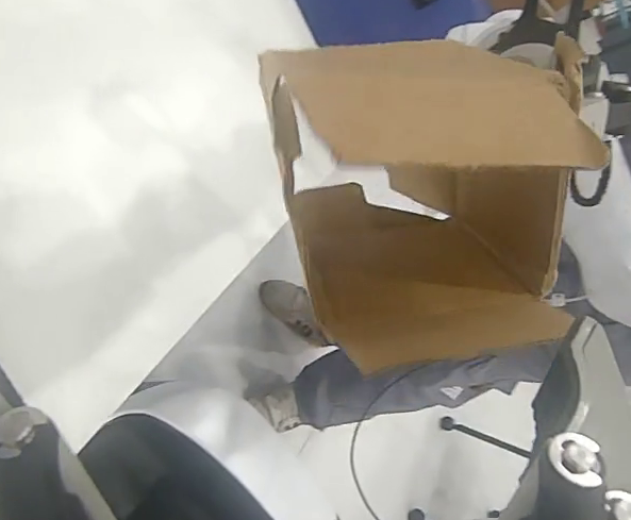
how far is it pixel x=50, y=398 to pixel x=223, y=9
[A] 214 mm
[B] 422 mm
B
Is pixel x=29, y=362 farther from the camera than pixel x=69, y=56, or is it the other way around?
[A] pixel x=29, y=362
[B] pixel x=69, y=56
B
Give me the depth of pixel x=59, y=13.
[A] 1840 mm
[B] 843 mm
[C] 387 mm
C
What's the depth of pixel x=50, y=398 in this frame?
[A] 541 mm
[B] 935 mm
[C] 181 mm
[D] 313 mm
D
